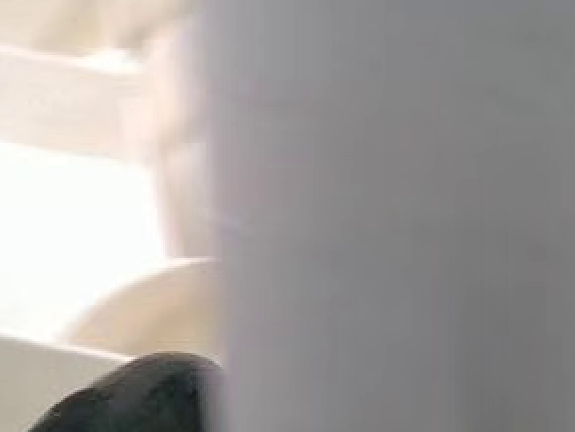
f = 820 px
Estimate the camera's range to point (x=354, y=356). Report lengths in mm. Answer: roughly 71 millimetres
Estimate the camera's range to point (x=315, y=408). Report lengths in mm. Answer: roughly 76 millimetres
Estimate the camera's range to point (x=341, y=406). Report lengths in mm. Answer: roughly 74 millimetres
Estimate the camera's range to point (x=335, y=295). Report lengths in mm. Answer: roughly 70 millimetres
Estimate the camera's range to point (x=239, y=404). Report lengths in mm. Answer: roughly 81 millimetres
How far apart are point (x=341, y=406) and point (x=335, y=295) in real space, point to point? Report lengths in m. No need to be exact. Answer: roughly 0.01 metres
